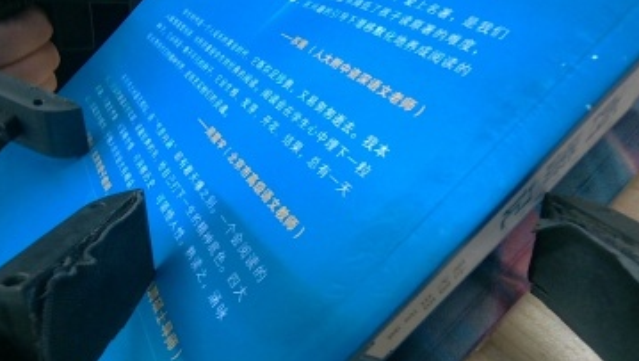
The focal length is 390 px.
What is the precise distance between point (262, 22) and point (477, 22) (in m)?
0.067

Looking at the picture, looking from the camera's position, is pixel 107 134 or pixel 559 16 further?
pixel 107 134

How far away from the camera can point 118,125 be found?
5.31 inches

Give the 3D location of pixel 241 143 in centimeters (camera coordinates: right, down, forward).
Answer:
(-2.1, -1.0, 10.3)

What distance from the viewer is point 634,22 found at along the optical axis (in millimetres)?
74

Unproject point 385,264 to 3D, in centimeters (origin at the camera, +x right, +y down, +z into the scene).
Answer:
(1.2, 1.6, 7.2)

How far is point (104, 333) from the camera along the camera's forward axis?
0.067 metres

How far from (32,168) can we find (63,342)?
0.404ft

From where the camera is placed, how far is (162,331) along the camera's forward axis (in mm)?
80

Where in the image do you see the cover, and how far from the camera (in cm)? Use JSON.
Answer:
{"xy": [312, 143], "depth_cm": 9.2}

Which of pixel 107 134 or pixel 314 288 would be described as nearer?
pixel 314 288

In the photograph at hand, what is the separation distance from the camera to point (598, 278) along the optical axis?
6.7cm

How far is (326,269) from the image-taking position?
76 millimetres

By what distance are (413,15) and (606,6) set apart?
39 mm

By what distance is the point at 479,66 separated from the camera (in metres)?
0.083

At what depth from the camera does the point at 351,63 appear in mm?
99

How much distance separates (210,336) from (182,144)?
58 mm

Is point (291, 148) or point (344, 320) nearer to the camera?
point (344, 320)
